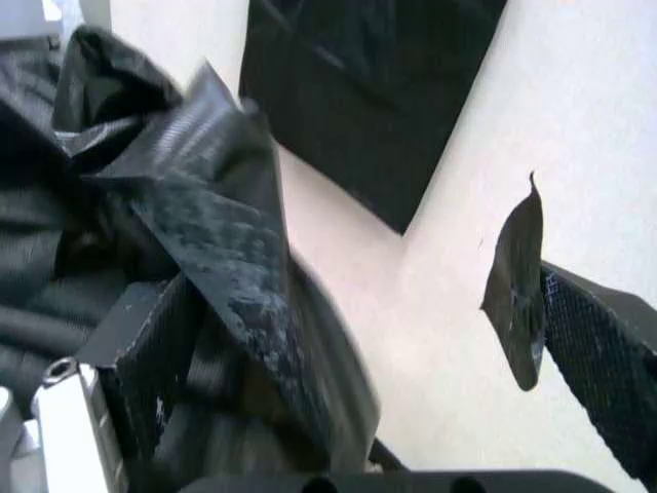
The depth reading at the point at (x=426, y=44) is 36.4cm.
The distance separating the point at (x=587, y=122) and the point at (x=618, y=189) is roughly 6.0cm.
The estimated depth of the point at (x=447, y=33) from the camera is 35.3cm.
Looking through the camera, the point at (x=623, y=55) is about 30.0cm away.
